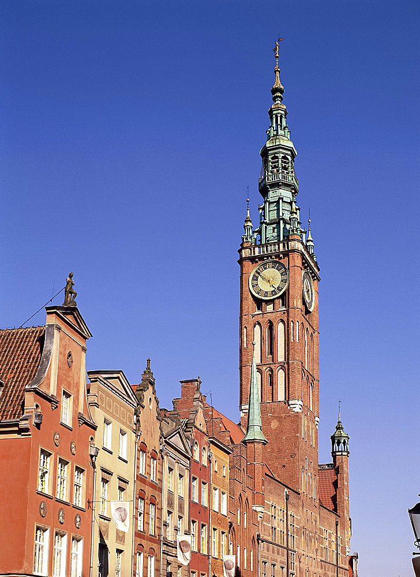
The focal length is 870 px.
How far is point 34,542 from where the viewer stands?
103 feet

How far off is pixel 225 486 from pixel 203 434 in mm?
6492

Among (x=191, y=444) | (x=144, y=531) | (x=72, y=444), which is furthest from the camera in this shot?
(x=191, y=444)

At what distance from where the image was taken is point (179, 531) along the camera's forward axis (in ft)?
163

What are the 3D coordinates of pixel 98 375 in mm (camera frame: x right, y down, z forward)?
(-5162, 4035, 40625)

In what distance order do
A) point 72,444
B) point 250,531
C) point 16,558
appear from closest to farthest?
1. point 16,558
2. point 72,444
3. point 250,531

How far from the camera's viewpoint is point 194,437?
176ft

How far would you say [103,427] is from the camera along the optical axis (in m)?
40.0

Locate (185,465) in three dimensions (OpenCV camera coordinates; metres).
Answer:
(-1.45, 10.46, 51.53)

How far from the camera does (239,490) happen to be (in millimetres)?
62906

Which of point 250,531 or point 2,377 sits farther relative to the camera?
point 250,531

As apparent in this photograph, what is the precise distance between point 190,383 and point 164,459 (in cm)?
1471

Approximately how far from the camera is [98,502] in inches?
1515

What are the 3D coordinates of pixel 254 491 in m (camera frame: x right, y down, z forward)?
(3.49, 15.89, 68.31)

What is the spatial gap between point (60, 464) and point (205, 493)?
71.7 feet

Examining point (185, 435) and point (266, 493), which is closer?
point (185, 435)

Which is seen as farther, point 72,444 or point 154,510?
point 154,510

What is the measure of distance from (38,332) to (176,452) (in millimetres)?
15975

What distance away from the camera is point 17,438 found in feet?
105

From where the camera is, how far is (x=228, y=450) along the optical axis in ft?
199

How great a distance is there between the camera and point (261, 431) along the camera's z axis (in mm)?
71375

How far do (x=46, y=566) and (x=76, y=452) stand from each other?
17.7 ft

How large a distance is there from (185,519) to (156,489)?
213 inches
